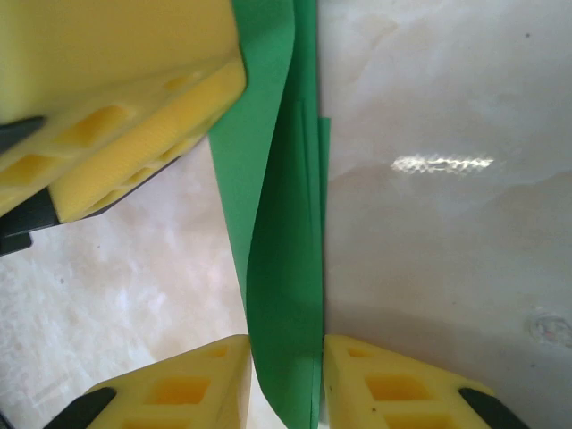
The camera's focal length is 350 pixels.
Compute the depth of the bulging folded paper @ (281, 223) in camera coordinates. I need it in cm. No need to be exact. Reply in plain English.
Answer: Maybe 9 centimetres.
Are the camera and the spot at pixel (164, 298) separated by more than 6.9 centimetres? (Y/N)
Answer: Y.
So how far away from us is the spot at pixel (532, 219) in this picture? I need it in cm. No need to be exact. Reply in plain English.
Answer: I'd estimate 6 centimetres.
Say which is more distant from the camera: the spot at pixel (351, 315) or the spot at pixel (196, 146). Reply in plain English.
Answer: The spot at pixel (196, 146).
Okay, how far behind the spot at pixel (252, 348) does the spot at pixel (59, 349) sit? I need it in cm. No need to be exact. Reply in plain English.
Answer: Just about 12 centimetres.
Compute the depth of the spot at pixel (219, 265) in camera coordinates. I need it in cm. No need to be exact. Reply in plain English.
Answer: Depth: 12 centimetres.
